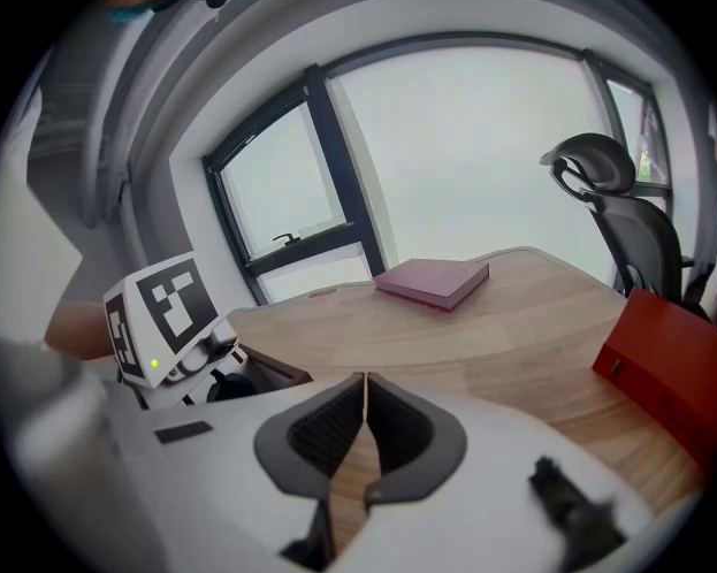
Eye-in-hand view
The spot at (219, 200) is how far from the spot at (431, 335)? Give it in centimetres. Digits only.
144.1
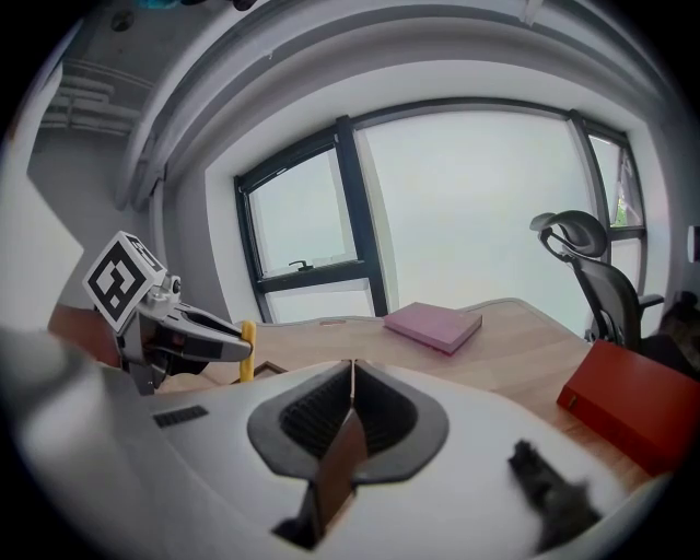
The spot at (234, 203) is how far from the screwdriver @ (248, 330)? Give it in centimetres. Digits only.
134.0
